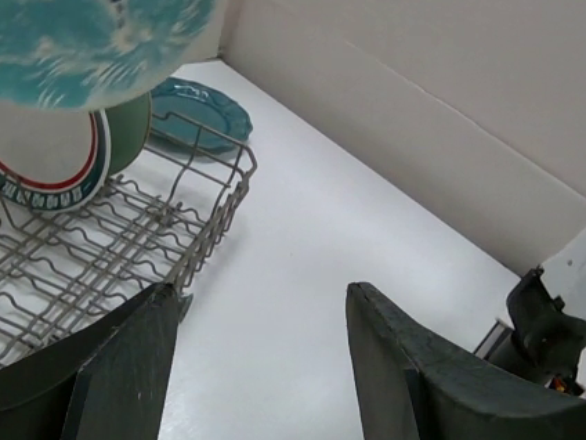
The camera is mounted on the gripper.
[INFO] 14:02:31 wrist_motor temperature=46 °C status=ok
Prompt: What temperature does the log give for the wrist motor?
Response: The log gives the wrist motor temperature as 46 °C.

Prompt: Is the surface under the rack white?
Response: Yes, it's white.

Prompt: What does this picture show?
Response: A wire dish rack holding plates stands on a white surface beside a pale wall, with your two dark gripper fingers in the foreground.

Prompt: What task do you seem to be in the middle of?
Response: Probably handling dishes at a rack.

Prompt: what is distance between the point near x=196, y=114 and the spot at pixel x=43, y=352
Response: approximately 79.6 cm

Prompt: Give the 3D distance separating the spot at pixel x=377, y=125 and the spot at pixel x=137, y=339.
Response: approximately 89.4 cm

